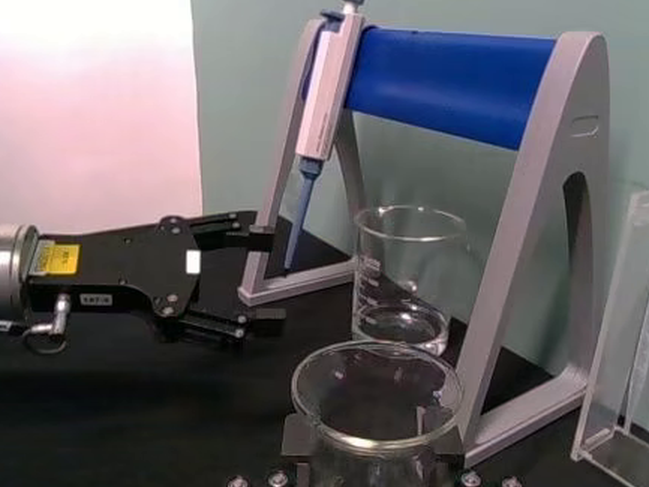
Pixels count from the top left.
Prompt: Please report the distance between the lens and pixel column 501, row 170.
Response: Looks like 20.0 in.

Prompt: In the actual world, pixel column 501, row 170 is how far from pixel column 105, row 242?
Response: Around 12.9 in.

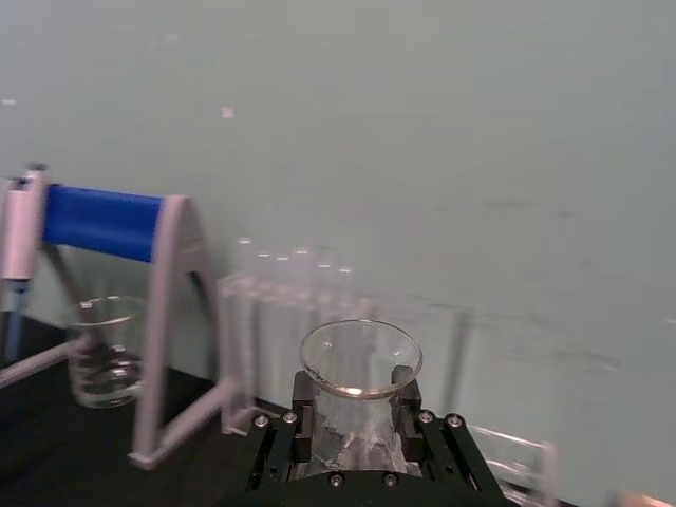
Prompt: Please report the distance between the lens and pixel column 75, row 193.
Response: Looks like 18.8 in.

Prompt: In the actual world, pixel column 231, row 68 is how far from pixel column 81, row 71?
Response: Around 9.9 in.

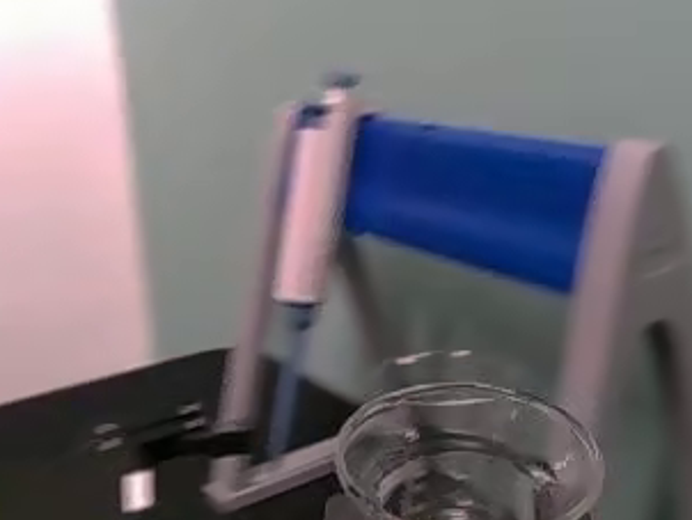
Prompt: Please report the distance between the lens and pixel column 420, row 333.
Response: Looks like 27.1 in.

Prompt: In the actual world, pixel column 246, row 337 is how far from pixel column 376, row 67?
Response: Around 8.7 in.

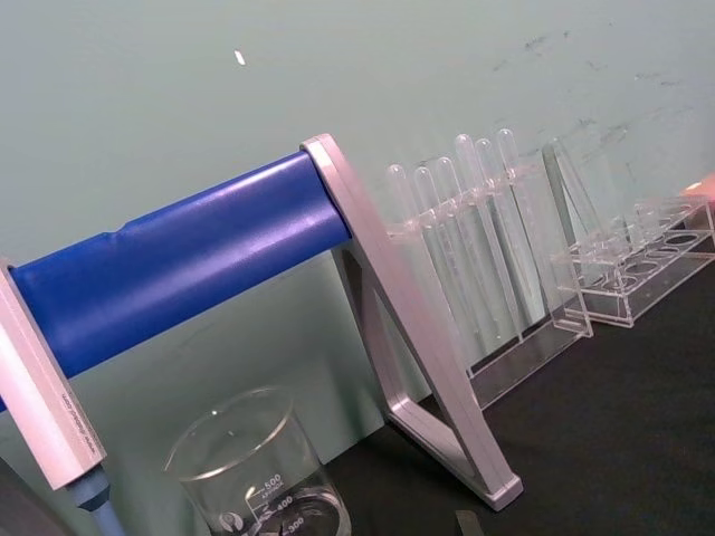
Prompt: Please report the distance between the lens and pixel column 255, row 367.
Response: Looks like 17.5 in.

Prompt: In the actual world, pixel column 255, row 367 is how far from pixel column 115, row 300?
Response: Around 8.6 in.

